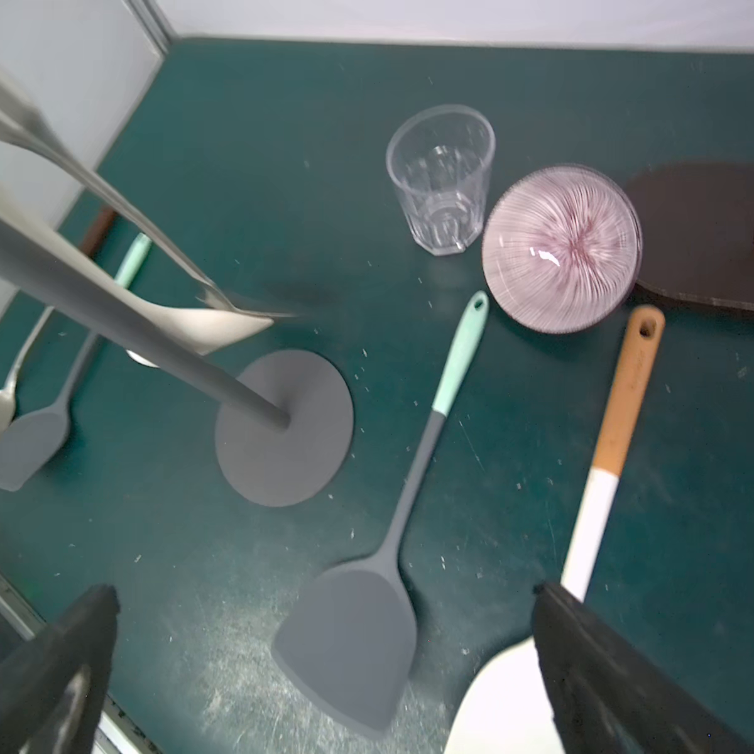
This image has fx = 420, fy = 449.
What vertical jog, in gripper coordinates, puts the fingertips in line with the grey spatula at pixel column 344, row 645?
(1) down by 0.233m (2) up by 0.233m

(1) down by 0.233m

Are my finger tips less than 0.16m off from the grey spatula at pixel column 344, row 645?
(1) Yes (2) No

(2) No

